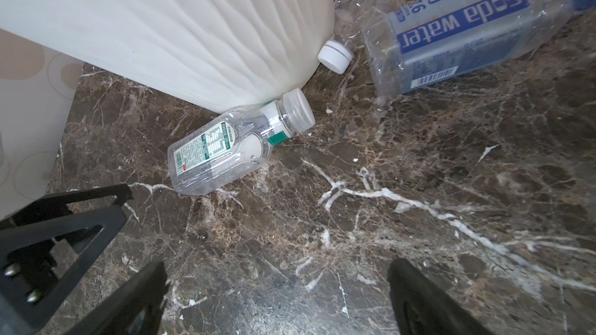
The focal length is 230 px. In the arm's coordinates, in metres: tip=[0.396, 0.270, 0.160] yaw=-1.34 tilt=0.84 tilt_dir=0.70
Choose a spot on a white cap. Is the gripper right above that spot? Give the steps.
White cap: pixel (336, 56)
Where the gripper would land: (343, 234)
Gap right in the image ≈ 0.012 m, after correcting for the viewing angle (in raw pixels, the point is left of the landing spot)
Gap up in the image ≈ 0.159 m
Image right, in the arm's axes = (cos(yaw), sin(yaw)) = (cos(-1.34), sin(-1.34)) = (0.229, -0.973)
Image up, in the arm's axes = (-sin(yaw), cos(yaw)) = (0.973, 0.229)
Move = gap right · image right + gap up · image up = 0.012 · (0.229, -0.973) + 0.159 · (0.973, 0.229) = (0.157, 0.025) m
Goal = tip + move = (0.396, 0.270) + (0.157, 0.025) = (0.553, 0.295) m
Length of the move = √(0.157² + 0.025²) = 0.159 m
Lined up (within 0.02 m)? 0.159 ≥ 0.02, so no
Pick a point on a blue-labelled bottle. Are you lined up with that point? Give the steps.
Blue-labelled bottle: pixel (494, 16)
Where the gripper would land: (343, 234)
Gap right in the image ≈ 0.121 m
Gap up in the image ≈ 0.140 m
Image right, in the arm's axes = (cos(yaw), sin(yaw)) = (cos(-1.34), sin(-1.34)) = (0.229, -0.973)
Image up, in the arm's axes = (-sin(yaw), cos(yaw)) = (0.973, 0.229)
Move = gap right · image right + gap up · image up = 0.121 · (0.229, -0.973) + 0.140 · (0.973, 0.229) = (0.164, -0.086) m
Goal = tip + move = (0.396, 0.270) + (0.164, -0.086) = (0.560, 0.184) m
Length of the move = √(0.164² + (-0.086)²) = 0.185 m
Lined up (within 0.02 m)? 0.185 ≥ 0.02, so no
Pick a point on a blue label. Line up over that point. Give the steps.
Blue label: pixel (508, 1)
Where the gripper would land: (343, 234)
Gap right in the image ≈ 0.130 m
Gap up in the image ≈ 0.147 m
Image right, in the arm's axes = (cos(yaw), sin(yaw)) = (cos(-1.34), sin(-1.34)) = (0.229, -0.973)
Image up, in the arm's axes = (-sin(yaw), cos(yaw)) = (0.973, 0.229)
Move = gap right · image right + gap up · image up = 0.130 · (0.229, -0.973) + 0.147 · (0.973, 0.229) = (0.173, -0.093) m
Goal = tip + move = (0.396, 0.270) + (0.173, -0.093) = (0.569, 0.177) m
Length of the move = √(0.173² + (-0.093)²) = 0.196 m
Lined up before the move (within 0.02 m)? 0.196 ≥ 0.02, so no
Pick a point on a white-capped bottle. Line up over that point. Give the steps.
White-capped bottle: pixel (226, 149)
Where the gripper would land: (343, 234)
Gap right in the image ≈ -0.093 m
Gap up in the image ≈ 0.075 m
Image right, in the arm's axes = (cos(yaw), sin(yaw)) = (cos(-1.34), sin(-1.34)) = (0.229, -0.973)
Image up, in the arm's axes = (-sin(yaw), cos(yaw)) = (0.973, 0.229)
Move = gap right · image right + gap up · image up = -0.093 · (0.229, -0.973) + 0.075 · (0.973, 0.229) = (0.052, 0.108) m
Goal = tip + move = (0.396, 0.270) + (0.052, 0.108) = (0.448, 0.378) m
Length of the move = √(0.052² + 0.108²) = 0.120 m
Lined up before the move (within 0.02 m)? 0.120 ≥ 0.02, so no
